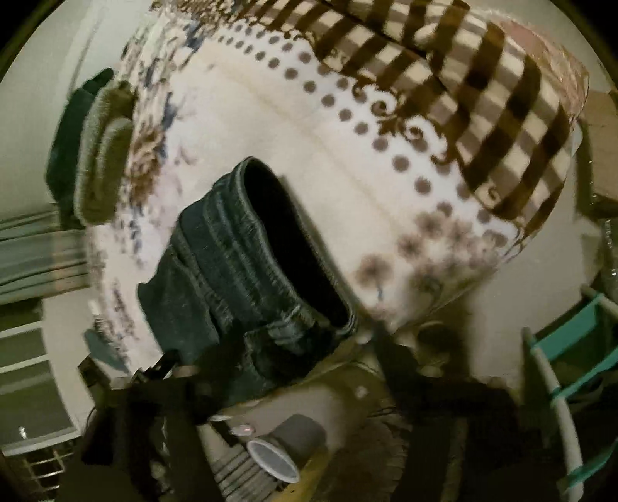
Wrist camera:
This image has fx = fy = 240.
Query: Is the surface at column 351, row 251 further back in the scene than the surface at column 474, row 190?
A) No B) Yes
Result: B
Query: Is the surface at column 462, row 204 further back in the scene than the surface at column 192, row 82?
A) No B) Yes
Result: A
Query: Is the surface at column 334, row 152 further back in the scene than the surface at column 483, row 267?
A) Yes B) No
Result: A
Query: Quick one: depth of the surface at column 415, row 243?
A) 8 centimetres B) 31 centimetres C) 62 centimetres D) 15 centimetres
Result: D
